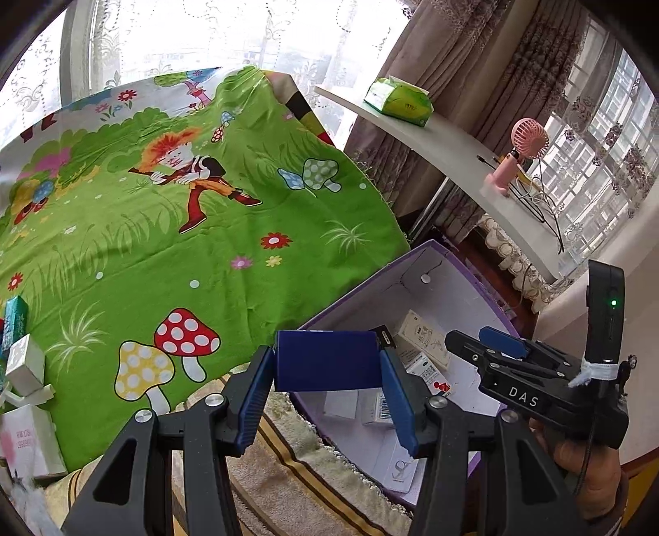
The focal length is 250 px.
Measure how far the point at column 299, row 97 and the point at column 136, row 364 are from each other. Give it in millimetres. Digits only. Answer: 416
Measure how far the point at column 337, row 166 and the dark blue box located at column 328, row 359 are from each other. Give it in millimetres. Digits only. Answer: 312
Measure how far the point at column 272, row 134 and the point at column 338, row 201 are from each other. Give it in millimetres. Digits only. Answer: 157
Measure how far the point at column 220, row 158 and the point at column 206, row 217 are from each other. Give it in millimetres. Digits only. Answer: 139
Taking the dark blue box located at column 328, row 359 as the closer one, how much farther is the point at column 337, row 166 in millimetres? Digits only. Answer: 233
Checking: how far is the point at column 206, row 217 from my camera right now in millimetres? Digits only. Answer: 281
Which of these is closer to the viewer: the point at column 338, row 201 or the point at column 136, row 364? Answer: point at column 136, row 364
